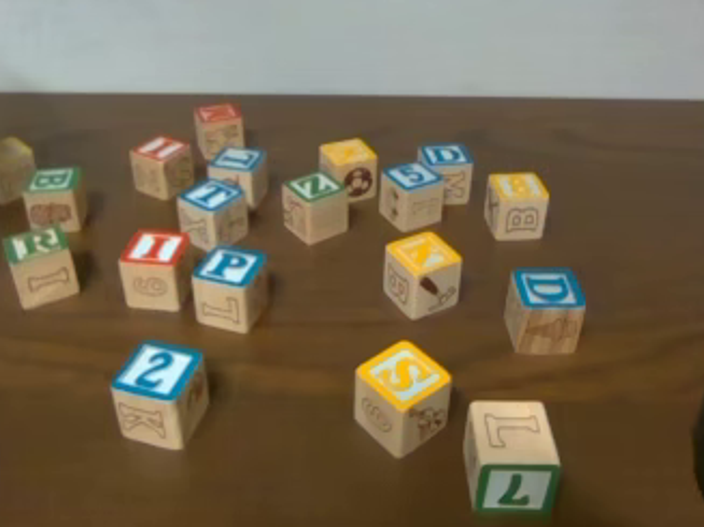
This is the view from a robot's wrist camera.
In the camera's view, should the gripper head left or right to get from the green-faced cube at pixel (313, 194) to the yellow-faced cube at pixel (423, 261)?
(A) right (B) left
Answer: (A)
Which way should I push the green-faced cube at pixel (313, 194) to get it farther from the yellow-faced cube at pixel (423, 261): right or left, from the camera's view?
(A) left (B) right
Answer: (A)
